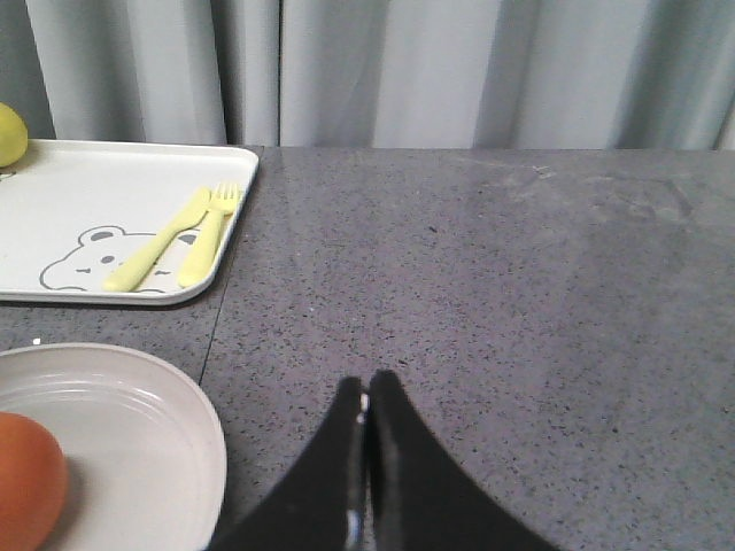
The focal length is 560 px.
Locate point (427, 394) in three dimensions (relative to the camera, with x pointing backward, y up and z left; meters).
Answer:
(-0.337, -0.079, -0.038)

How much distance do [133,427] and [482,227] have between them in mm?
332

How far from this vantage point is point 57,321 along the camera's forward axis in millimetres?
381

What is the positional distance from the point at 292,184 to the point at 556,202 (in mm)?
263

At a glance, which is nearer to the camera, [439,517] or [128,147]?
[439,517]

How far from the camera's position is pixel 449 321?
0.396 meters

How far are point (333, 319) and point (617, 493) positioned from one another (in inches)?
7.77

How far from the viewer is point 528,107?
687 millimetres

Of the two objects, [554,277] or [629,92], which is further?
[629,92]

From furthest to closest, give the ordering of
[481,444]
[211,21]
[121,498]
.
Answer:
[211,21], [481,444], [121,498]

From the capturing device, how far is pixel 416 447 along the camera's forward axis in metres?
0.084

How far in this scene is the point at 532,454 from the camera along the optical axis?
0.997ft

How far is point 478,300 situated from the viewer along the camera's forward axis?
41.8 centimetres

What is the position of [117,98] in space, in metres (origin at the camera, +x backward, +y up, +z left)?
(-0.653, 0.188, 0.282)

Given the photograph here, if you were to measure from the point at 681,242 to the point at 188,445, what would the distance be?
0.438 m

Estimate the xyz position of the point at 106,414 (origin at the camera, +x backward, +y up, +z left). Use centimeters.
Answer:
(-31.3, -8.4, 14.2)

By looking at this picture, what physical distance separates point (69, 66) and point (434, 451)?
0.655 meters

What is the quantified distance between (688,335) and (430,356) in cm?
18.3

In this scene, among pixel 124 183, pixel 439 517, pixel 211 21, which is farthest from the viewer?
pixel 211 21

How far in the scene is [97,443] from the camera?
11.83 inches

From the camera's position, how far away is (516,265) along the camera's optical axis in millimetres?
460

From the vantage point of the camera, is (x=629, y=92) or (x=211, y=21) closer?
(x=211, y=21)

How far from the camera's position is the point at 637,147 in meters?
0.704
